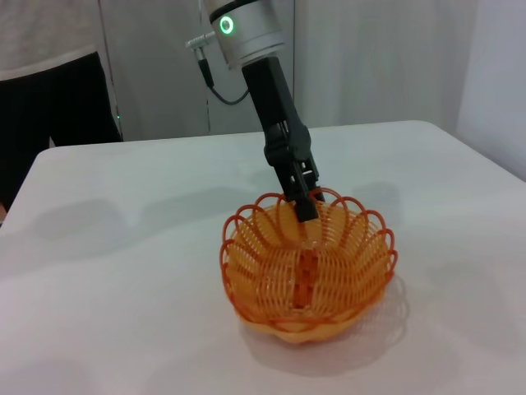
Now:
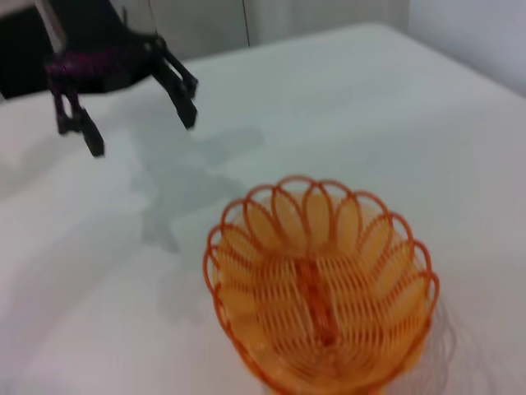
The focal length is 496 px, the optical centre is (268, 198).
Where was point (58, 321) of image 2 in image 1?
[54, 384]
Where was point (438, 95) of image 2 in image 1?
[483, 204]
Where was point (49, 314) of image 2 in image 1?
[46, 374]
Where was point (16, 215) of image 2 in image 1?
[36, 261]
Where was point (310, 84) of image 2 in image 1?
[351, 174]
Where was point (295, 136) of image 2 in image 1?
hidden
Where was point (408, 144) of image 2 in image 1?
[450, 249]
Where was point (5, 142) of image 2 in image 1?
[42, 187]
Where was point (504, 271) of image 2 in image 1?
out of view
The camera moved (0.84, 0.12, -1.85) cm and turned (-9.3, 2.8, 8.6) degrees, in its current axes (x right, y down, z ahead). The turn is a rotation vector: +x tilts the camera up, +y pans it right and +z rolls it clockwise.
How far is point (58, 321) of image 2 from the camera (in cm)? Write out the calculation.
Match in image 1: (54, 384)
Lens distortion: small
Without the rotation = (54, 384) rotated by (9.3, -2.8, -8.6) degrees = (60, 330)
Parallax in y = 330 - 321 = 9 px, too small to triangulate
Depth ~ 36.7 cm
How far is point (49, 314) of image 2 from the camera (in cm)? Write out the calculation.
Match in image 1: (46, 374)
Lens distortion: small
Without the rotation = (46, 374) rotated by (9.3, -2.8, -8.6) degrees = (50, 322)
Parallax in y = 322 - 314 = 8 px, too small to triangulate
Depth ~ 37.2 cm
